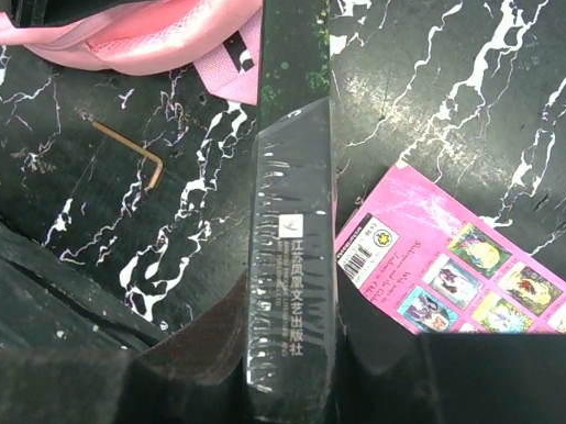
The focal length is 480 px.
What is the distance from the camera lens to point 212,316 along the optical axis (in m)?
0.10

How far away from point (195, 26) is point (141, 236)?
0.515 ft

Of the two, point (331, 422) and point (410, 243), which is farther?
point (410, 243)

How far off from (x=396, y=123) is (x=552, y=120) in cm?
10.2

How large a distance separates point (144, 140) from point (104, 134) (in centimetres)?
3.1

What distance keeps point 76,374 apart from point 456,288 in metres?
0.27

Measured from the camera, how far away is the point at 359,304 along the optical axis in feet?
0.33

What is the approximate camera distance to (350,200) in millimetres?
330

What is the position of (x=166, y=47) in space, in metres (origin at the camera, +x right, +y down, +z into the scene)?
(-0.069, -0.098, 0.286)

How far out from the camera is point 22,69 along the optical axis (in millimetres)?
356

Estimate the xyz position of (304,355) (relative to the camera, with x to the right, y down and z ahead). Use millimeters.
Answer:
(4, 23, 78)

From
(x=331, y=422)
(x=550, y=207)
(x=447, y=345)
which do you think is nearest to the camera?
(x=447, y=345)

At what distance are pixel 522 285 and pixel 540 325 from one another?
0.03 m

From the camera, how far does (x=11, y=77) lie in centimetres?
35.8

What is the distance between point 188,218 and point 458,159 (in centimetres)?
19.4

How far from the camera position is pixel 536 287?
0.27 metres

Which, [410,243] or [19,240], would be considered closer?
[410,243]

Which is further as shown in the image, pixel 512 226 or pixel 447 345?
pixel 512 226

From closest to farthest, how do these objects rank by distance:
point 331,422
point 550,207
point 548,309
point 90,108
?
point 331,422 → point 548,309 → point 550,207 → point 90,108

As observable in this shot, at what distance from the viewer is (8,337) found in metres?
0.38

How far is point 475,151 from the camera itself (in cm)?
31.5

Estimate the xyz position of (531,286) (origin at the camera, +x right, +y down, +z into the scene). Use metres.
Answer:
(0.144, 0.043, 0.270)

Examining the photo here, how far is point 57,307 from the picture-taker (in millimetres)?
374
